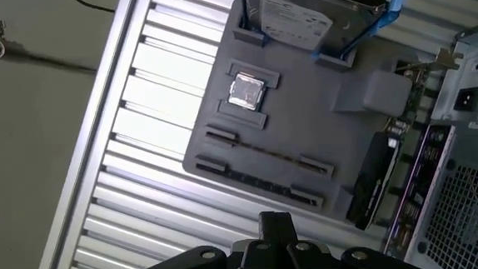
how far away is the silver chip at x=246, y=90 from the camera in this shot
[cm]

Roughly 35.7 centimetres

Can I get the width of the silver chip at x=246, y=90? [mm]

Roughly 35 millimetres

